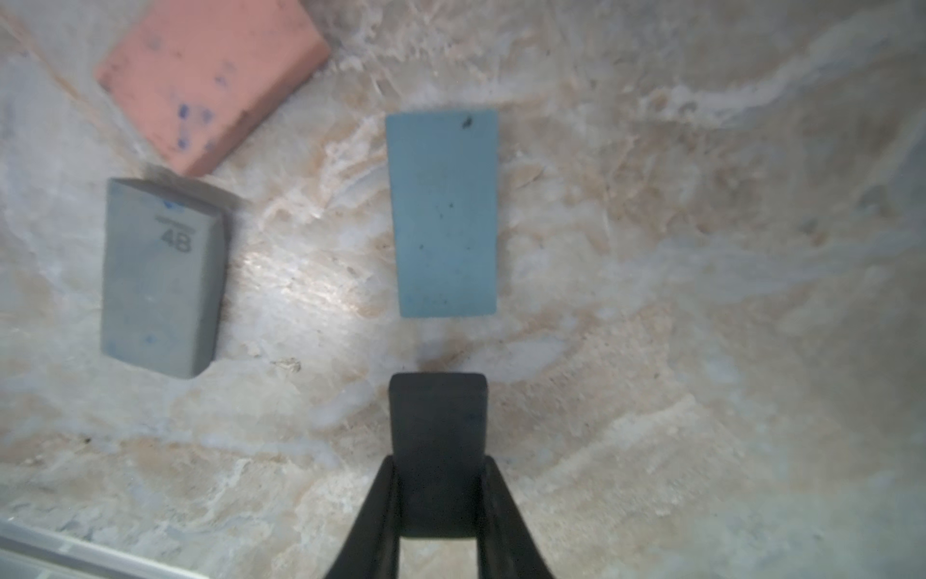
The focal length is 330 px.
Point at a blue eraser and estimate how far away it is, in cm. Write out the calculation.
Location: (444, 213)
Endpoints: (392, 216), (497, 211)
Apparent size = sqrt((497 - 392)^2 + (216 - 211)^2) = 105 px
Physical size: about 2.4 cm
Depth = focal length * physical size / apparent size = 330 * 2.4 / 105 = 7.5 cm
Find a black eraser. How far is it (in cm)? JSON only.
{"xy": [438, 432], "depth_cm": 8.1}
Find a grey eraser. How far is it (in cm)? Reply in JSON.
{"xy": [160, 276], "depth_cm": 8.1}
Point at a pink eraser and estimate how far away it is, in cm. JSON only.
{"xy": [211, 80], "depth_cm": 6.8}
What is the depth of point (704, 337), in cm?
9.4
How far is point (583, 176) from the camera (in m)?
0.082
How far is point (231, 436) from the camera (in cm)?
10.6
